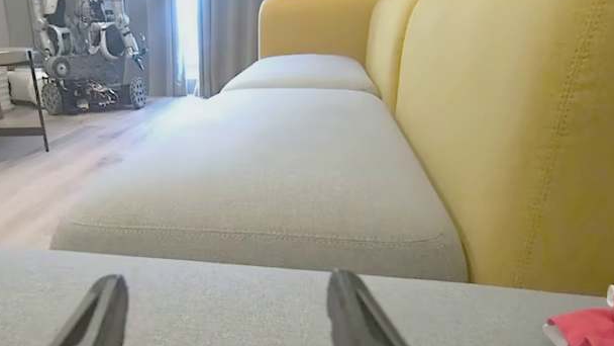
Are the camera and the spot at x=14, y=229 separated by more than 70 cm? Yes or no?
Yes
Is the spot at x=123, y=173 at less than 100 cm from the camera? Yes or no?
Yes
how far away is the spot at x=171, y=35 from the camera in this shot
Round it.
About 372 cm
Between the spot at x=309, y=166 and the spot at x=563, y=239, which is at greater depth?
The spot at x=309, y=166
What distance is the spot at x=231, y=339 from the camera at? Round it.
About 32 cm
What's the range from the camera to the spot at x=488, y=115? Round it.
About 67 cm
